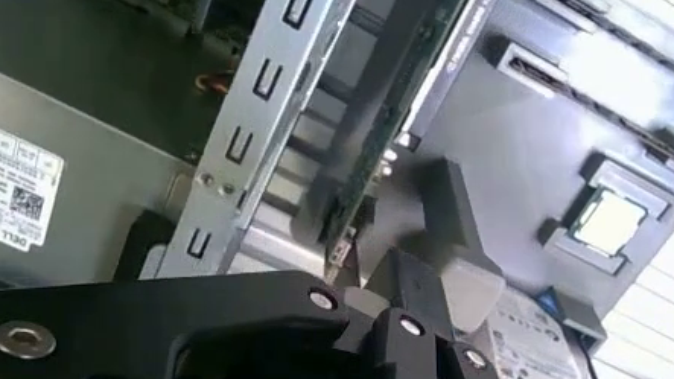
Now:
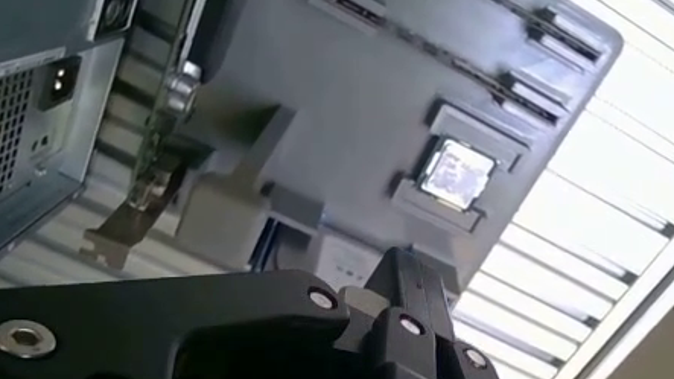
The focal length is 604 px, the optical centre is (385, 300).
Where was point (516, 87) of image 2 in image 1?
out of view
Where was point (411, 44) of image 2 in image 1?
[584, 105]
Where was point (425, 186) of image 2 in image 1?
[577, 234]
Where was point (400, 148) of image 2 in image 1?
[554, 198]
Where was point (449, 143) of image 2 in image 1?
[605, 195]
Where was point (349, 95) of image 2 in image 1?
[513, 150]
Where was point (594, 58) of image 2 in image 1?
out of view
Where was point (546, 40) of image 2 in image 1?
out of view
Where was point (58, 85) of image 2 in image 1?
hidden
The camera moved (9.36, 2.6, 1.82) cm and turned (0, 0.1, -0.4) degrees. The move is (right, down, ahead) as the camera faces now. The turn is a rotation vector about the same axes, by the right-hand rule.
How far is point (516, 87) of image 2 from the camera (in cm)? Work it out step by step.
Match in image 1: out of view, so can't triangulate
Depth by eye ≈ 30.5 cm
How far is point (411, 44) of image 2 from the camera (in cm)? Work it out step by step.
Match in image 1: (584, 105)
Lens distortion: small
Corrected for the turn = (584, 105) rotated by (0, -0.1, 0.4) degrees = (584, 107)
Parallax in x = 584 − 411 = 173 px
Pixels from centre = 584 − 385 = 199 px
Depth = (focal length × move right − pixels from centre × move ahead) ÷ parallax = (604 × 9.36 − 199 × 1.82) ÷ 173 = (5653.44 − 362.18) ÷ 173 = 5291.26 ÷ 173 = 30.6 cm
